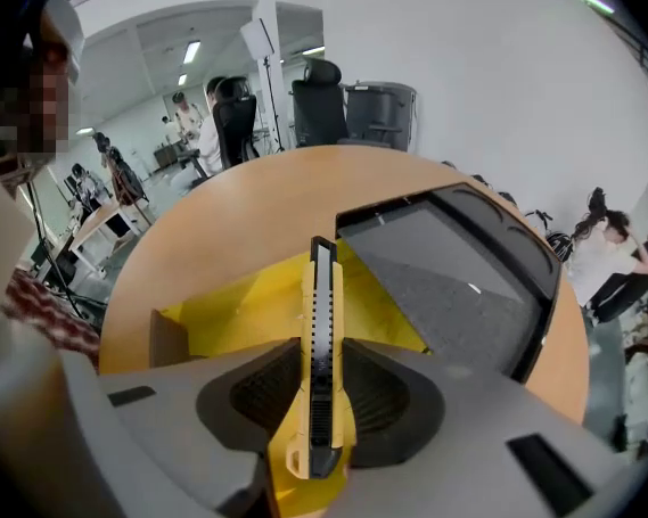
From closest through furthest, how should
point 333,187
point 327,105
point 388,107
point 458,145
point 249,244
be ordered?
point 249,244 → point 333,187 → point 327,105 → point 388,107 → point 458,145

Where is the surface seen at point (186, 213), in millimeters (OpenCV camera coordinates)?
(-337, -112, 345)

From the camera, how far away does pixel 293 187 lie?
0.389m

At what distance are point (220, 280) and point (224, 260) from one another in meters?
0.038

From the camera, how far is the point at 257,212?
32.9cm

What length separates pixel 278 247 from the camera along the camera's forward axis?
0.267m

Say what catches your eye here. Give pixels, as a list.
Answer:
- lid [456,274]
- utility knife [320,314]

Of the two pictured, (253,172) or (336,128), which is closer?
(253,172)

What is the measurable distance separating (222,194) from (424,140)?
2255mm

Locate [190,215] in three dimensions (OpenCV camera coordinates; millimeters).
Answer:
(-315, -103, 338)

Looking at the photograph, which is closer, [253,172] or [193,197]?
[193,197]

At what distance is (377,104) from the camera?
117.8cm

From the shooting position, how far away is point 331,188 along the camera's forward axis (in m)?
0.383

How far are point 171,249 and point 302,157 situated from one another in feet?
1.535

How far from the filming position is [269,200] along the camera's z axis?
354mm

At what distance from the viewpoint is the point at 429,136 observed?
1543 millimetres

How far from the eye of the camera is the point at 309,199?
1.153 ft

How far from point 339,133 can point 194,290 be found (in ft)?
4.174
